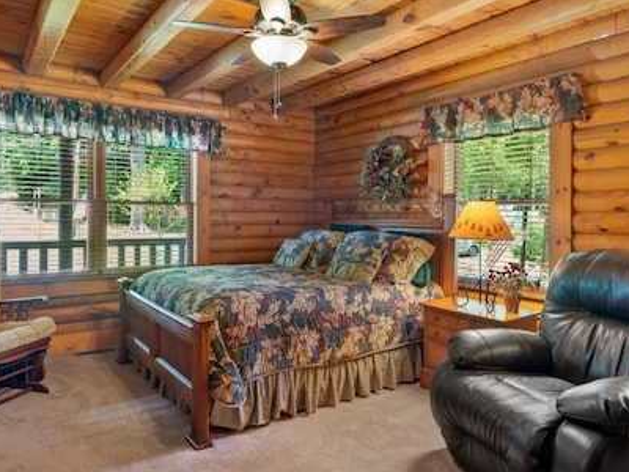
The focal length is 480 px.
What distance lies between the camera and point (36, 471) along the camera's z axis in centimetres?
237

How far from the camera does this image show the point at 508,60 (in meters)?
3.65

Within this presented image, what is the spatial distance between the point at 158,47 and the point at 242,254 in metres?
2.54

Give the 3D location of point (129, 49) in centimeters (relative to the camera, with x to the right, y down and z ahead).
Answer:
(-139, -140, 349)

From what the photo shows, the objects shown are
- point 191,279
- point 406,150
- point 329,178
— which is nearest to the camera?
point 191,279

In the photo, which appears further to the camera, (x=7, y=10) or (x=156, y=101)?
(x=156, y=101)

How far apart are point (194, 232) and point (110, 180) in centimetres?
97

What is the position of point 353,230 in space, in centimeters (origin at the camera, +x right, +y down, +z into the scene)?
(39, -7, 495)

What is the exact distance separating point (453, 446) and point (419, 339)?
4.38 feet

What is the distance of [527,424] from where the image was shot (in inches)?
77.1

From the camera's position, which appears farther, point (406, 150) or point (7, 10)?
point (406, 150)

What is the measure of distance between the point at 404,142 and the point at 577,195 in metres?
1.62

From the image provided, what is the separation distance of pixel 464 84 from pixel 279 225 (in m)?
2.52

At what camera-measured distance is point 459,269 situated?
416 centimetres

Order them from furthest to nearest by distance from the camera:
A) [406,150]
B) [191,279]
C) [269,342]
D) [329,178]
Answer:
[329,178], [406,150], [191,279], [269,342]

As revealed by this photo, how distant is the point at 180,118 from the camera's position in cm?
471

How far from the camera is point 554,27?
3300 mm

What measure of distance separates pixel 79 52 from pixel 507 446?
4.03m

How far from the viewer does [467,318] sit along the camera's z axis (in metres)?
3.23

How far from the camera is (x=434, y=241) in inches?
162

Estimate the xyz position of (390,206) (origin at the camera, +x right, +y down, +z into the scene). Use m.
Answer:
(0.73, -0.29, 4.71)

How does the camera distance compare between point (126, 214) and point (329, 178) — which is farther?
point (329, 178)

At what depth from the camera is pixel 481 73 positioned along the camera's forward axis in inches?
152
